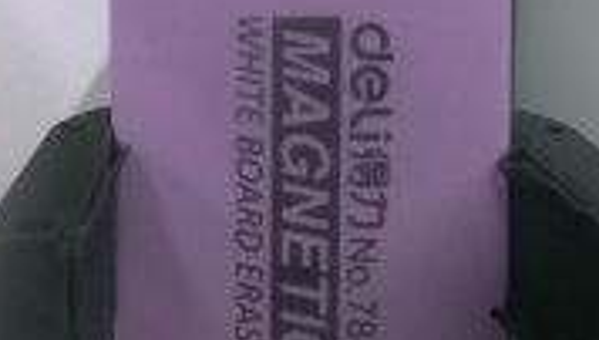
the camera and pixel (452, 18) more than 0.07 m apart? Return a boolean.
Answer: True
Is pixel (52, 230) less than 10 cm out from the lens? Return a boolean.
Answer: True
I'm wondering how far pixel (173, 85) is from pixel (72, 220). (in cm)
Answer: 2.3 cm
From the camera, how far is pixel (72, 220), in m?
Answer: 0.071 m
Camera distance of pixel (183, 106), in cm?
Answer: 8.7 cm
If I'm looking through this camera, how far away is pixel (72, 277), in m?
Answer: 0.069 m
